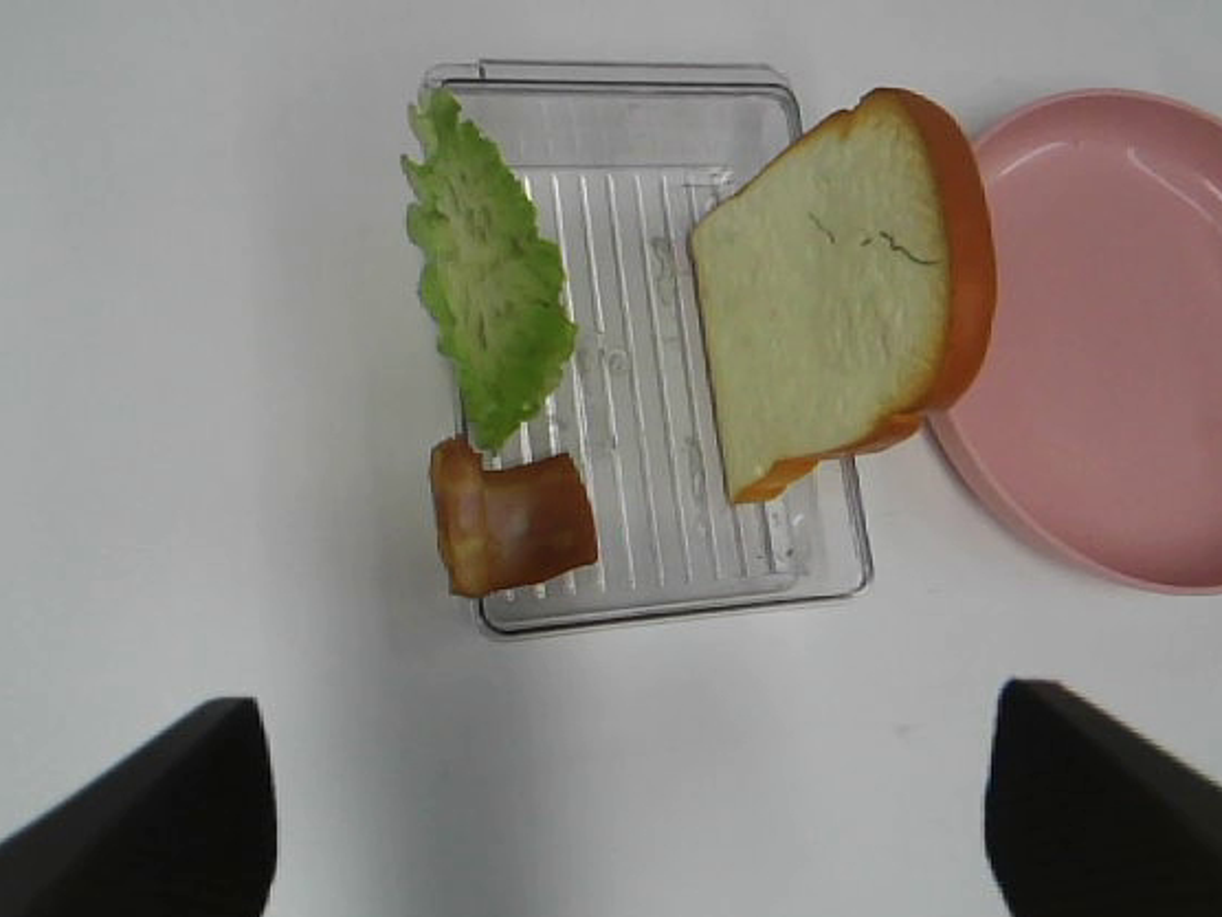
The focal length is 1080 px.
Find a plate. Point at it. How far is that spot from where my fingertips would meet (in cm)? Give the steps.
Where the fingertips would meet: at (624, 764), depth ~ 12.1 cm
Plate: at (1143, 418), depth ~ 45.4 cm
Ahead = object depth - fingertip depth = 45.4 - 12.1 = 33.3 cm
Right of the fingertips ~ 21.6 cm
Down from the fingertips ~ -5.7 cm
Straight-line distance = sqrt(ahead**2 + right**2 + down**2) = sqrt(33.3**2 + 21.6**2 + (-5.7)**2) = 40.1 cm
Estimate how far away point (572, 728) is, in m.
0.38
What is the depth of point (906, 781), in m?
0.40
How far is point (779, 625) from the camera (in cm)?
40.3
